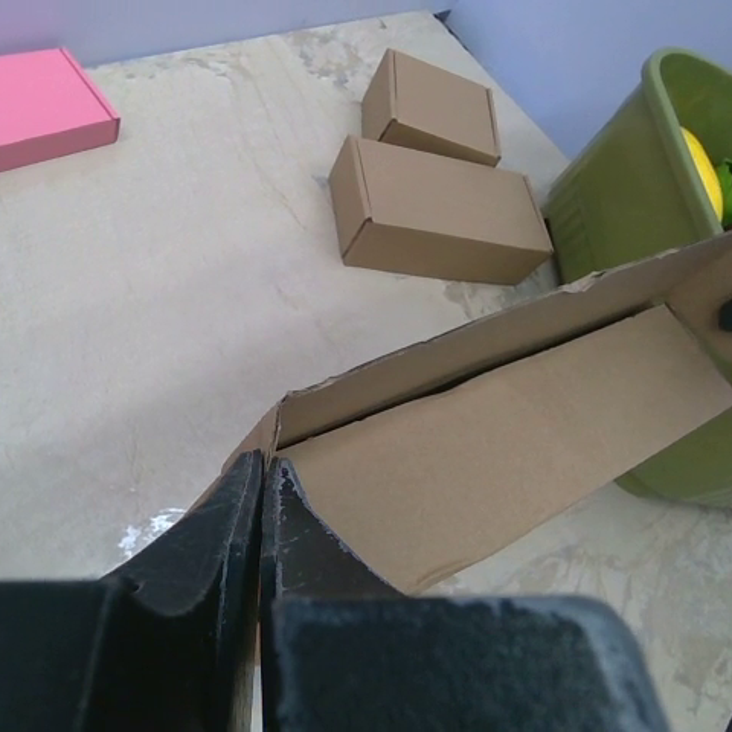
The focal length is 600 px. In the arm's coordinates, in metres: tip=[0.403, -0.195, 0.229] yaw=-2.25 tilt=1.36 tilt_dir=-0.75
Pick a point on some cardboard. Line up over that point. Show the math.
Cardboard: pixel (421, 214)
Where the gripper would land: (157, 598)
Offset right in the picture ~ 0.170 m
Offset up in the picture ~ 0.290 m
Picture right, in the arm's axes = (cos(yaw), sin(yaw)) = (cos(-2.25), sin(-2.25)) = (-0.628, -0.778)
Picture up, in the arm's axes = (-sin(yaw), cos(yaw)) = (0.778, -0.628)
Move = offset right * picture right + offset up * picture up = 0.170 * (-0.628, -0.778) + 0.290 * (0.778, -0.628) = (0.119, -0.314) m
Target = tip + move = (0.403, -0.195) + (0.119, -0.314) = (0.522, -0.509) m
Distance to move = sqrt(0.119**2 + (-0.314)**2) = 0.336 m
Lined up to begin with (within 0.02 m)? 0.336 >= 0.02, so no
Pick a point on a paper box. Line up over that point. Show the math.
Paper box: pixel (2, 113)
Where the gripper would land: (157, 598)
Offset right in the picture ~ -0.145 m
Offset up in the picture ~ 0.307 m
Picture right, in the arm's axes = (cos(yaw), sin(yaw)) = (cos(-2.25), sin(-2.25)) = (-0.628, -0.778)
Picture up, in the arm's axes = (-sin(yaw), cos(yaw)) = (0.778, -0.628)
Move = offset right * picture right + offset up * picture up = -0.145 * (-0.628, -0.778) + 0.307 * (0.778, -0.628) = (0.330, -0.080) m
Target = tip + move = (0.403, -0.195) + (0.330, -0.080) = (0.733, -0.275) m
Distance to move = sqrt(0.330**2 + (-0.080)**2) = 0.340 m
Lined up to begin with (within 0.02 m)? 0.340 >= 0.02, so no
